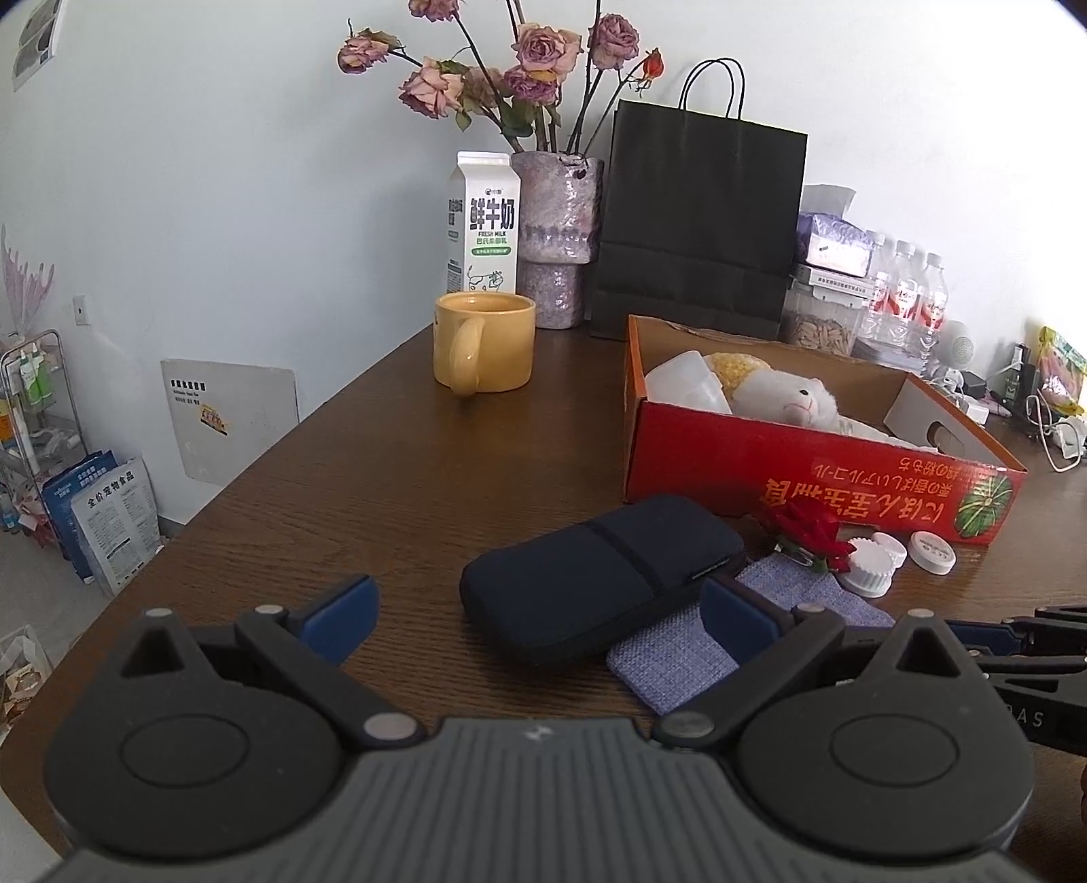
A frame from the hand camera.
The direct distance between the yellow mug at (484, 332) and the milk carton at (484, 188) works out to 9.5 inches.
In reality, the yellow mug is 3.6 inches wide.
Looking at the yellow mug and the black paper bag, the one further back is the black paper bag.
